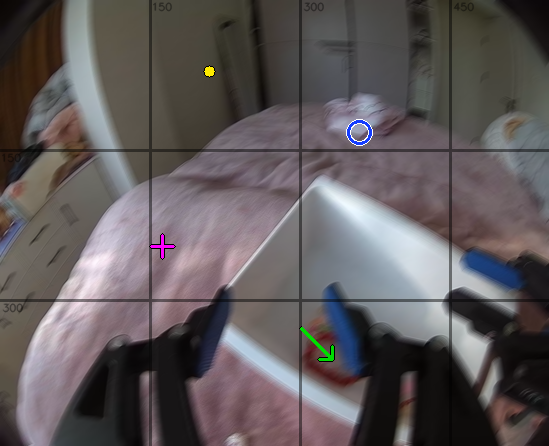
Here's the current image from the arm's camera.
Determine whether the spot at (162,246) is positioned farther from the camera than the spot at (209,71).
No.
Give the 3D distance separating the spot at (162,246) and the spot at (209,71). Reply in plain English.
Approximately 162 cm.
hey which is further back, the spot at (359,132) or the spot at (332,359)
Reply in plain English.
Probably the spot at (359,132).
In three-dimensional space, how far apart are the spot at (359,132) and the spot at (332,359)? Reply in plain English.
Straight line: 71 cm.
